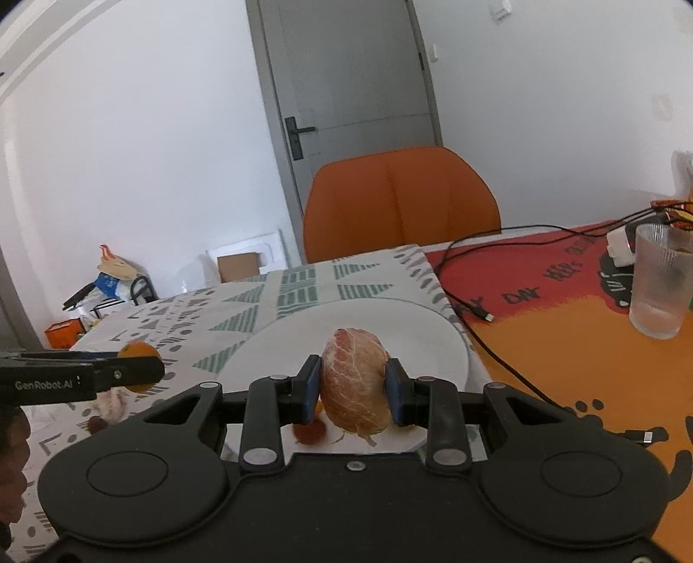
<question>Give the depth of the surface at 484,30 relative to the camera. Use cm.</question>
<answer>80.1 cm</answer>
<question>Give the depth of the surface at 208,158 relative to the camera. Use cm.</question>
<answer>154.4 cm</answer>
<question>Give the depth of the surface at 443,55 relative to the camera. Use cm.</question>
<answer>120.5 cm</answer>
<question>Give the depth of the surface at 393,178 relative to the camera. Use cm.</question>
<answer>79.3 cm</answer>
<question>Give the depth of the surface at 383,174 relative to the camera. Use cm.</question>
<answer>79.1 cm</answer>
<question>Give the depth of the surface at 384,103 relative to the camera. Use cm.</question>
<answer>150.3 cm</answer>
